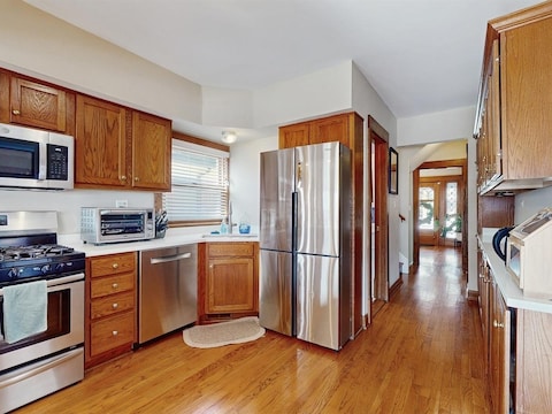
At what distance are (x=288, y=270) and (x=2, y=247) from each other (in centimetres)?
223

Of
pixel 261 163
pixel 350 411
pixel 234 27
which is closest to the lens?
pixel 350 411

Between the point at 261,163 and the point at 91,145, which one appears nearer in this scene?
the point at 91,145

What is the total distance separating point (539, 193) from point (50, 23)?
13.3 ft

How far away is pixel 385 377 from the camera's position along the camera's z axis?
225 centimetres

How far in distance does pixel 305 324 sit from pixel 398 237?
2.82 m

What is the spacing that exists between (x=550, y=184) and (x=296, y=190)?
1.85m

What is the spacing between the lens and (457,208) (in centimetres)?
937

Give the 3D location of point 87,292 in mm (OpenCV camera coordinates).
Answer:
(-1393, 634, 2213)

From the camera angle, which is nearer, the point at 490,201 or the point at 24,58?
the point at 24,58

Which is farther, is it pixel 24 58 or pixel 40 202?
pixel 40 202

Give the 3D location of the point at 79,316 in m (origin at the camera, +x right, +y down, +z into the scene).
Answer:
(-1.39, 0.78, 2.12)

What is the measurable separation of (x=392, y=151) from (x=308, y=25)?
2880mm

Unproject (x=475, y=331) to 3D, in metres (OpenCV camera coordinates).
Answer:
(1.97, 1.23, 3.08)

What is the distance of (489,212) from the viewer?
12.3ft

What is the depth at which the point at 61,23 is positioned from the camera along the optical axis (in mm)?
2220

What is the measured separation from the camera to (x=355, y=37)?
2443mm

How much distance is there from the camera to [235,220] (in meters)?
4.16

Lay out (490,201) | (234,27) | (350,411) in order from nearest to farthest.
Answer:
(350,411) < (234,27) < (490,201)

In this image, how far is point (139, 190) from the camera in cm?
293

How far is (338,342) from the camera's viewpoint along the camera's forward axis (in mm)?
2625

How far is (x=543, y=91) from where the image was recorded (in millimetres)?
1618

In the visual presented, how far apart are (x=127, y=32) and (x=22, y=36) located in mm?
687
